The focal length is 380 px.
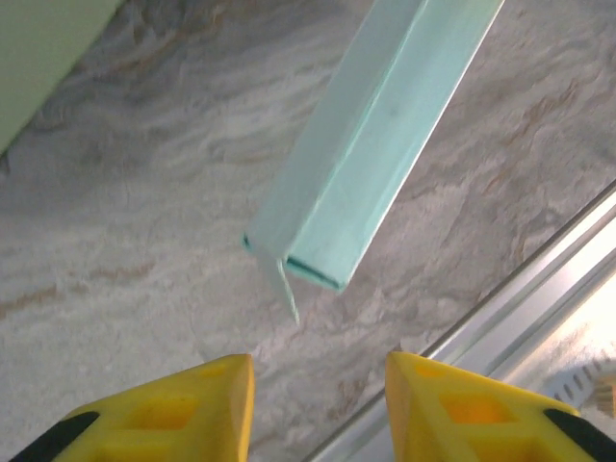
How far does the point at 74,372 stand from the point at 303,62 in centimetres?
23.0

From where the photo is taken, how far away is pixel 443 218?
0.263m

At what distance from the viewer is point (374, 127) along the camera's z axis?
0.439ft

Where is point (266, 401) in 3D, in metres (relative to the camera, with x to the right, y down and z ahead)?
(-0.031, 0.112, 0.248)

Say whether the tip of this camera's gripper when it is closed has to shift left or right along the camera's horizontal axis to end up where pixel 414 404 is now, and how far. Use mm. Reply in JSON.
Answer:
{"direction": "right", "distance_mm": 17}

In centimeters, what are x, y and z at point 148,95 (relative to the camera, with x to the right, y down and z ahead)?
(-9.3, -7.7, 21.2)

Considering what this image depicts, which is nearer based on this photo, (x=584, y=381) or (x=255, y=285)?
(x=255, y=285)

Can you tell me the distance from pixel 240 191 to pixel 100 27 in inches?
4.53

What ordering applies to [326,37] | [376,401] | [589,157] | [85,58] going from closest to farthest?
[85,58] < [326,37] < [376,401] < [589,157]

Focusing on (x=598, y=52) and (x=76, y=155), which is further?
(x=598, y=52)

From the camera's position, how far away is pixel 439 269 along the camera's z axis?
266mm

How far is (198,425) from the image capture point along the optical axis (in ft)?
0.196

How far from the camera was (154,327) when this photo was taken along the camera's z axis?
0.226 metres

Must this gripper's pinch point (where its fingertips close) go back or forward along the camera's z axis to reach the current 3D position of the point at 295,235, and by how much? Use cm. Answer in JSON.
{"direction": "forward", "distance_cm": 3.6}

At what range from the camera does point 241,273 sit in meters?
0.235

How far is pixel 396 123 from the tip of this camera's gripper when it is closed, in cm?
9.0

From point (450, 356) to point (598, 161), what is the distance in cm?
18.9

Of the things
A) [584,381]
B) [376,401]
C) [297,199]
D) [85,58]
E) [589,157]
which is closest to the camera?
[297,199]

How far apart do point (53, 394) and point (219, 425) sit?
21.2 centimetres

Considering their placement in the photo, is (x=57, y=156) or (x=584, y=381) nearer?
(x=57, y=156)

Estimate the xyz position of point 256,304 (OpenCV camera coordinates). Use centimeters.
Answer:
(-3.6, 4.6, 23.9)

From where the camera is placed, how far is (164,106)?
0.215 metres

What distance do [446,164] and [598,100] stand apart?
5.37 inches

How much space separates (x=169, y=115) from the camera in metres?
0.216

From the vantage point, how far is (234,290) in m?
0.235

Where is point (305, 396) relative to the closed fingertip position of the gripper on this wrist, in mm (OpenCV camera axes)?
(-6, 76, 161)

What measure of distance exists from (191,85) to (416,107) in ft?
0.458
